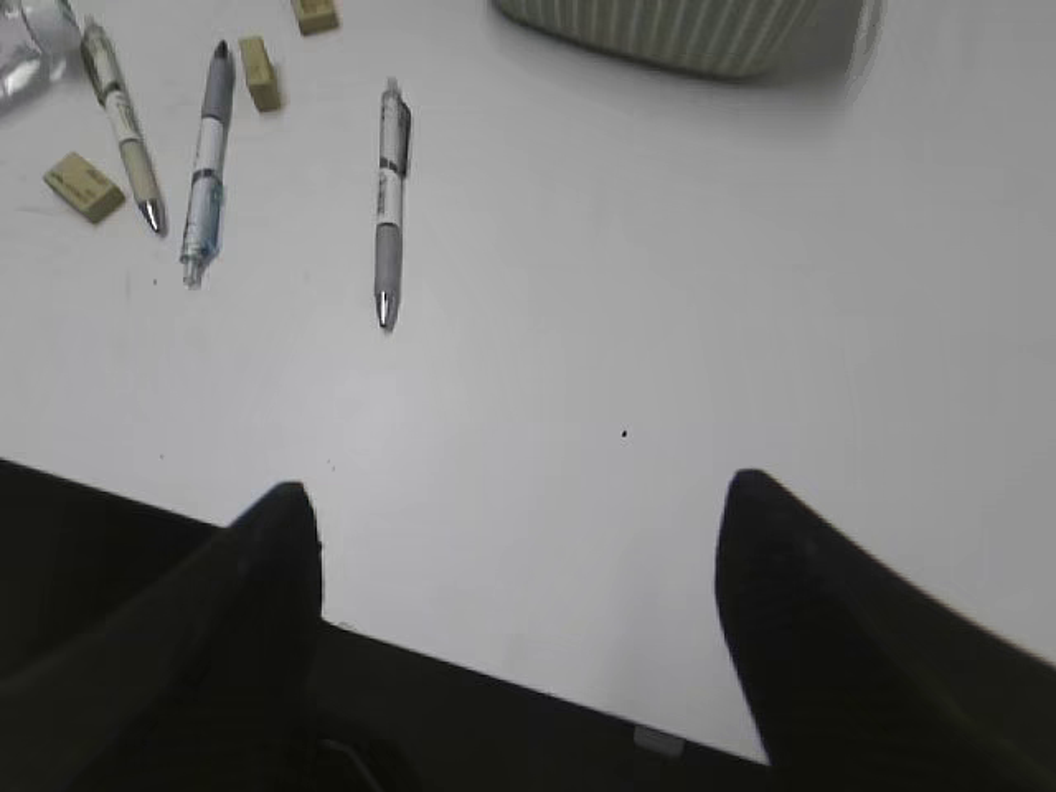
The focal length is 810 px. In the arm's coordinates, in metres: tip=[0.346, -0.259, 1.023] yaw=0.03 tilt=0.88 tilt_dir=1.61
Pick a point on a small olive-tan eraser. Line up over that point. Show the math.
Small olive-tan eraser: at (78, 182)
Going straight down, the gripper lands at: (521, 680)
Gap right in the image ≈ -0.217 m
Gap up in the image ≈ 0.232 m
Image right, in the arm's axes = (cos(yaw), sin(yaw)) = (cos(0.03), sin(0.03)) = (1.000, 0.030)
Image up, in the arm's axes = (-sin(yaw), cos(yaw)) = (-0.030, 1.000)
Move = gap right × image right + gap up × image up = -0.217 × (1.000, 0.030) + 0.232 × (-0.030, 1.000) = (-0.224, 0.225) m
New position = tip + move = (0.346, -0.259) + (-0.224, 0.225) = (0.122, -0.034) m
Length of the move = √((-0.224)² + 0.225²) = 0.317 m
Lined up before moving (within 0.02 m)? 0.317 ≥ 0.02, so no
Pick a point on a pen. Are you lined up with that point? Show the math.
Pen: at (207, 182)
Going straight down, the gripper lands at: (521, 680)
Gap right in the image ≈ -0.157 m
Gap up in the image ≈ 0.236 m
Image right, in the arm's axes = (cos(yaw), sin(yaw)) = (cos(0.03), sin(0.03)) = (1.000, 0.030)
Image up, in the arm's axes = (-sin(yaw), cos(yaw)) = (-0.030, 1.000)
Move = gap right × image right + gap up × image up = -0.157 × (1.000, 0.030) + 0.236 × (-0.030, 1.000) = (-0.164, 0.231) m
New position = tip + move = (0.346, -0.259) + (-0.164, 0.231) = (0.182, -0.028) m
Length of the move = √((-0.164)² + 0.231²) = 0.283 m
Lined up (within 0.02 m)? 0.283 ≥ 0.02, so no
